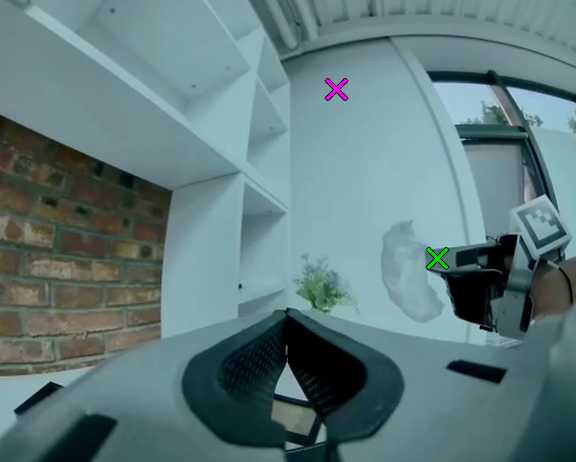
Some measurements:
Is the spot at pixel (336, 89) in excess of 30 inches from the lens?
yes
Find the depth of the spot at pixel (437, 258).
7.9 inches
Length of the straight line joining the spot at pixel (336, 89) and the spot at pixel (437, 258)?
49.0 inches
